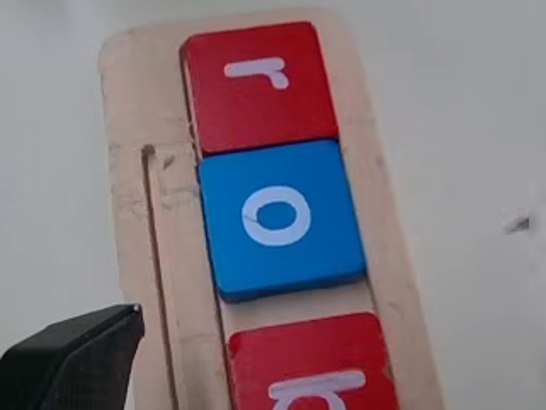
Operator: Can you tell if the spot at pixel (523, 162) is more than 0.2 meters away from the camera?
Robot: No
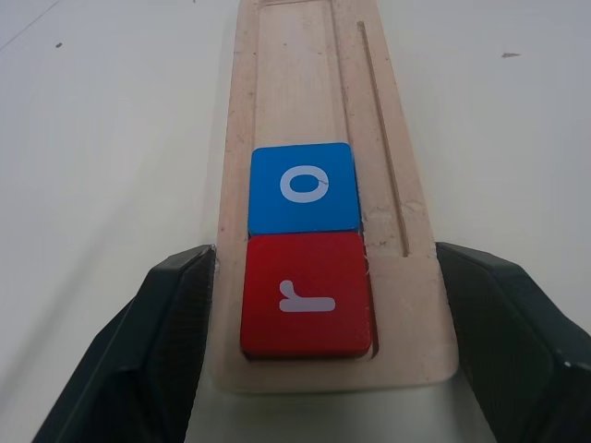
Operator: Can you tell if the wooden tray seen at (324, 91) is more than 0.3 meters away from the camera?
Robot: No
